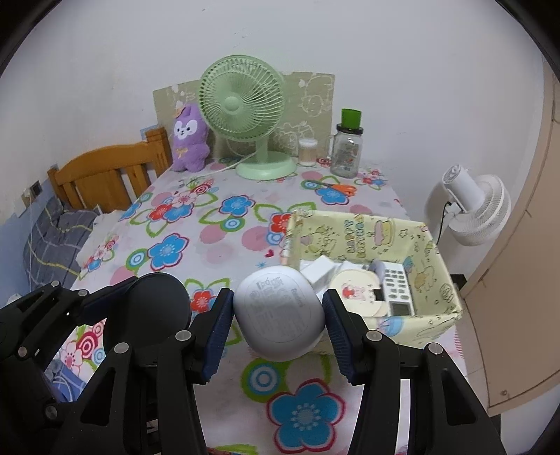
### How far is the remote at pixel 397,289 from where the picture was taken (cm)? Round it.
26 cm.

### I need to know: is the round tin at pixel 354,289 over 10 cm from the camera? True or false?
True.

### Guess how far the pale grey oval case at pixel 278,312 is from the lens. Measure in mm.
103 mm.

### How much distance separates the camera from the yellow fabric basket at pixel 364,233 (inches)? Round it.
11 in.

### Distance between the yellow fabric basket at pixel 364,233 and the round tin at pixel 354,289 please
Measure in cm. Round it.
8 cm.

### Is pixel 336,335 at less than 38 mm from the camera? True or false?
False.

